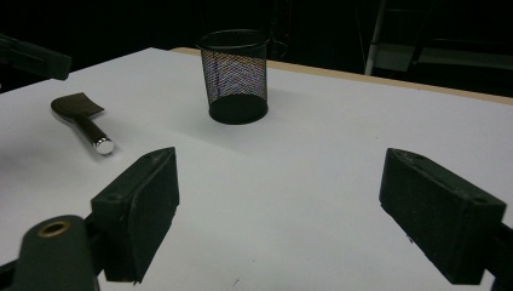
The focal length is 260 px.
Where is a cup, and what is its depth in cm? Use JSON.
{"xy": [234, 49], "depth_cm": 28.2}
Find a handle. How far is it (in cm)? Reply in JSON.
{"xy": [102, 143], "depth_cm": 28.5}
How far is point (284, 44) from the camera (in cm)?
200.8
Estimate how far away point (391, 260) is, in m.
0.182
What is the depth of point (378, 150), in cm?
28.4
